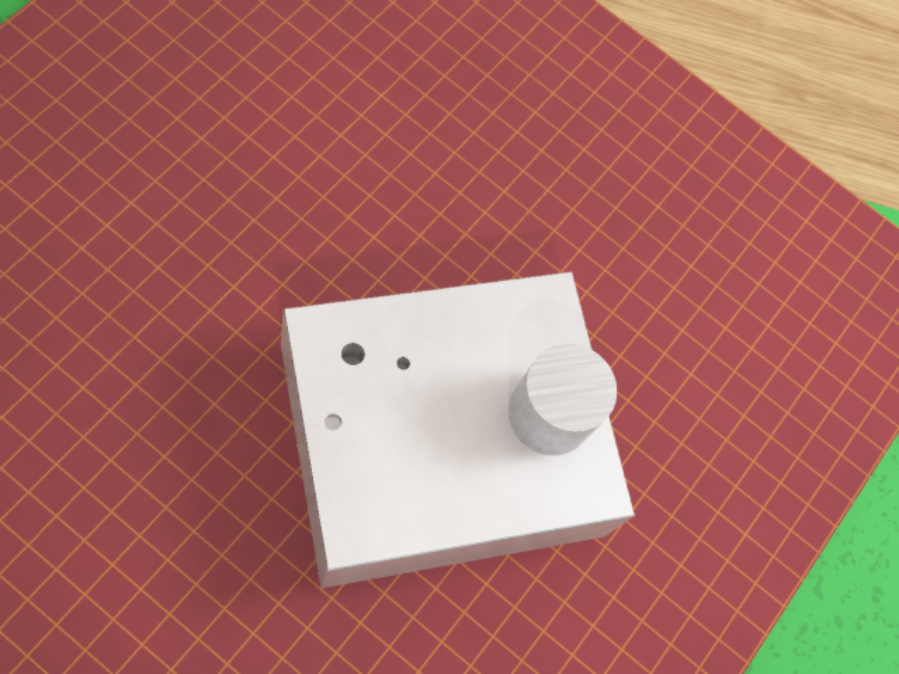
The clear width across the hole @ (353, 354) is 0.8cm.
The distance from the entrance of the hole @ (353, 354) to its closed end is 1.4cm.
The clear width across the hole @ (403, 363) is 0.5cm.
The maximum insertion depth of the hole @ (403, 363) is 0.7cm.
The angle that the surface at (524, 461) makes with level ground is 0 deg.
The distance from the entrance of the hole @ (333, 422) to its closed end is 0.4cm.
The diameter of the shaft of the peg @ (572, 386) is 3.0cm.
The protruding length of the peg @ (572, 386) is 2.9cm.
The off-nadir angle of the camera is 23 deg.
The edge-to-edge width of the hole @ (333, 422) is 0.6cm.
